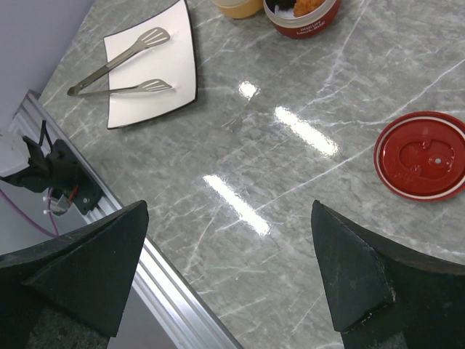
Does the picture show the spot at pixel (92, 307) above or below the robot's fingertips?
Below.
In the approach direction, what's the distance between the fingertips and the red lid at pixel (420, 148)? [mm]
186 millimeters.
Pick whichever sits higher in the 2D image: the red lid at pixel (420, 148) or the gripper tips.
The red lid at pixel (420, 148).
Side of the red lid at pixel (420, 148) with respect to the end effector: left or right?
Right.
